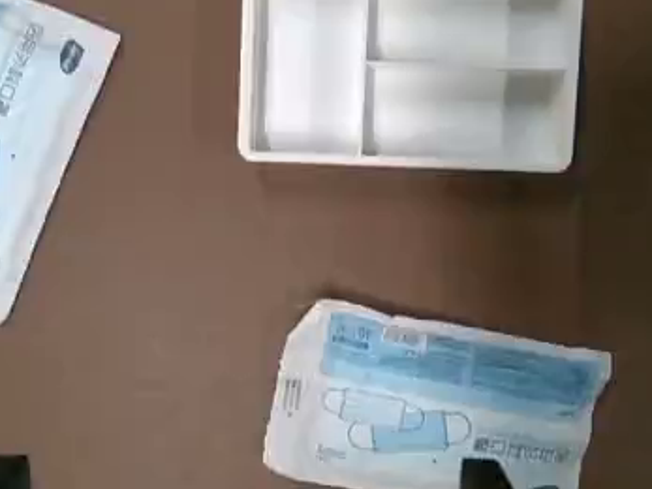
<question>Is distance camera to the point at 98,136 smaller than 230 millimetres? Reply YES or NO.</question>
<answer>NO</answer>
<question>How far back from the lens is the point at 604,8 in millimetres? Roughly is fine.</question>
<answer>about 539 millimetres</answer>
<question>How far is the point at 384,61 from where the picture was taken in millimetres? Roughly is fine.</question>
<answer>about 538 millimetres</answer>
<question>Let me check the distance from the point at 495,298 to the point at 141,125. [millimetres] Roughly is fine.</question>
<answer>about 300 millimetres</answer>
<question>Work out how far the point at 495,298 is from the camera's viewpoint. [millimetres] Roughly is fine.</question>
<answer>about 561 millimetres</answer>
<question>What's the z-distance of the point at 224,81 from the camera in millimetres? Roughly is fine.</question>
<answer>about 547 millimetres</answer>
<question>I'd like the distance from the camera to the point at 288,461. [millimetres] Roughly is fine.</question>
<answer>about 571 millimetres</answer>
